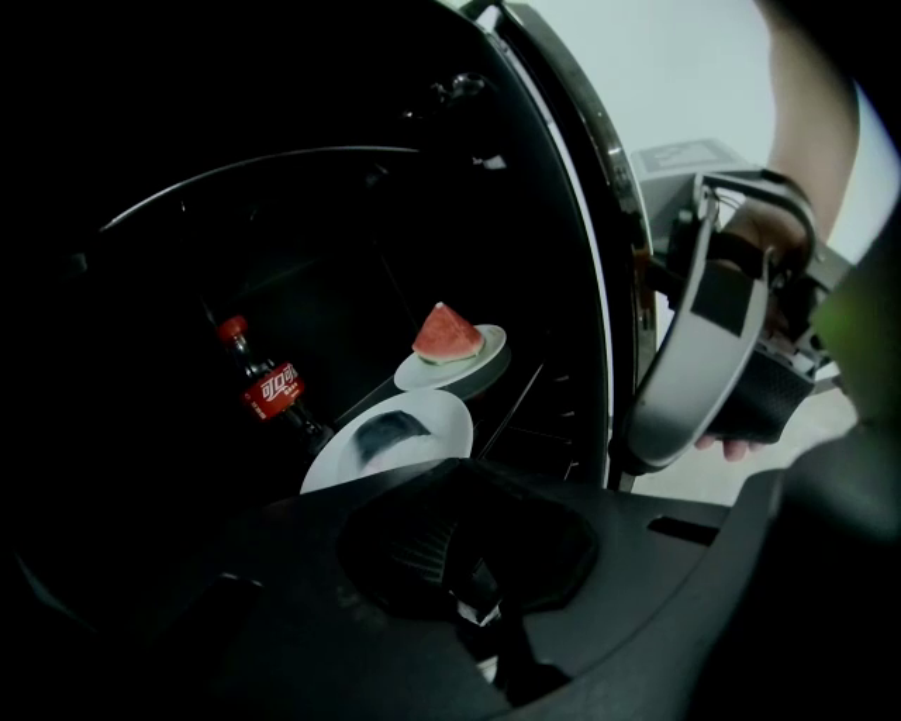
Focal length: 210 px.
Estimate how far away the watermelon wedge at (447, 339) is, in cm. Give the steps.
Real size ≈ 6.4 cm
Edges: (431, 362), (463, 319)
Apparent size = √((463 − 431)² + (362 − 319)²) = 54 px
Distance from the camera = focal length × real size ÷ apparent size = 210 × 6.4 ÷ 54 = 24.9 cm
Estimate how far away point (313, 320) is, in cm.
24.7
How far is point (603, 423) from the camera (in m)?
0.282
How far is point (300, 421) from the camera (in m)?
0.164
